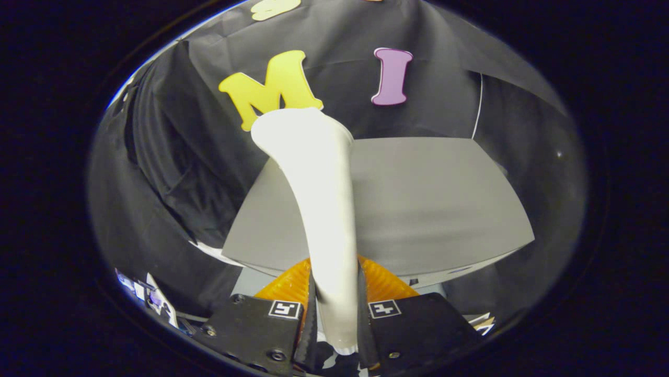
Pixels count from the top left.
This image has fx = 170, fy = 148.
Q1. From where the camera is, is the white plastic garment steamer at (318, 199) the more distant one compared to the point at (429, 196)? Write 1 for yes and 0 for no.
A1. 0

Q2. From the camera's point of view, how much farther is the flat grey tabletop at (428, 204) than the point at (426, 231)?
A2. It's 0.030 m farther away.

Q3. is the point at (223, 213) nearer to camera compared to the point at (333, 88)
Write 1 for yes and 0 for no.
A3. 1

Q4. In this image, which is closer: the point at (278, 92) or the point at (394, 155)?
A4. The nearer one is the point at (394, 155).

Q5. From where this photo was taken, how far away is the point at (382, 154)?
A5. Roughly 0.329 m from the viewpoint.

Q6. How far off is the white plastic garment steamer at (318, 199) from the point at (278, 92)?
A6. 0.611 m or so.

